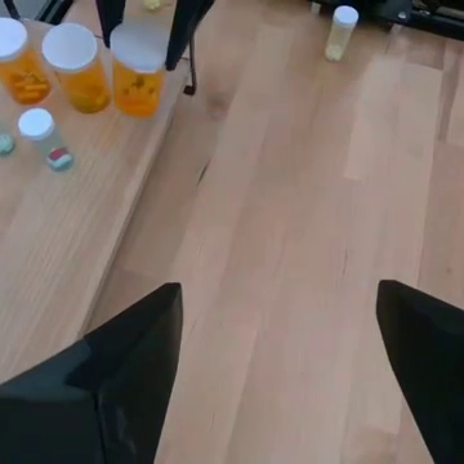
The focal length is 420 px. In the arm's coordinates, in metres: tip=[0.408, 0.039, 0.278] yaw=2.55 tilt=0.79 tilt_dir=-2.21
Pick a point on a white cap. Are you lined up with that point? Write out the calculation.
White cap: pixel (139, 39)
Going straight down, the gripper lands at: (244, 385)
Offset right in the picture ≈ -0.088 m
Offset up in the picture ≈ 0.235 m
Picture right, in the arm's axes = (cos(yaw), sin(yaw)) = (cos(2.55), sin(2.55)) = (-0.830, 0.558)
Picture up, in the arm's axes = (-sin(yaw), cos(yaw)) = (-0.558, -0.830)
Move = offset right × picture right + offset up × picture up = -0.088 × (-0.830, 0.558) + 0.235 × (-0.558, -0.830) = (-0.058, -0.244) m
New position = tip + move = (0.408, 0.039) + (-0.058, -0.244) = (0.350, -0.205) m
Length of the move = √((-0.058)² + (-0.244)²) = 0.251 m
Lined up (within 0.02 m)? 0.251 ≥ 0.02, so no
